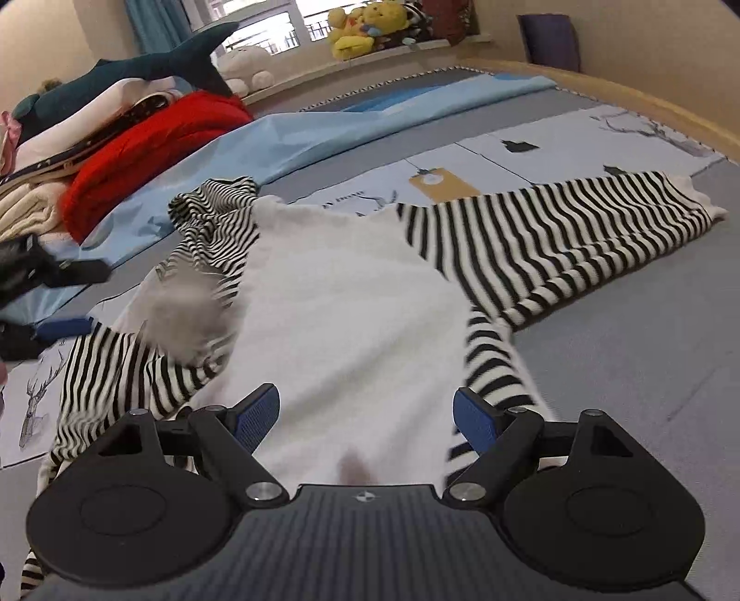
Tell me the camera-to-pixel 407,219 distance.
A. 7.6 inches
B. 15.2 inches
B
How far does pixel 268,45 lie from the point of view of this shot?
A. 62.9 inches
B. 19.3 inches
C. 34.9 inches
A
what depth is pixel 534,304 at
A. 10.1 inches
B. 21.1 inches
A
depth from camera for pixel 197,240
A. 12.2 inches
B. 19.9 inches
B
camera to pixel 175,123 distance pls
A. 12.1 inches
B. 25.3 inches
B
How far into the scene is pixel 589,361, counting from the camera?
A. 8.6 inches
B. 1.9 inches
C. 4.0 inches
A
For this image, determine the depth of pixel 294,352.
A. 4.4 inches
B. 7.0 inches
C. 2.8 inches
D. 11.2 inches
D
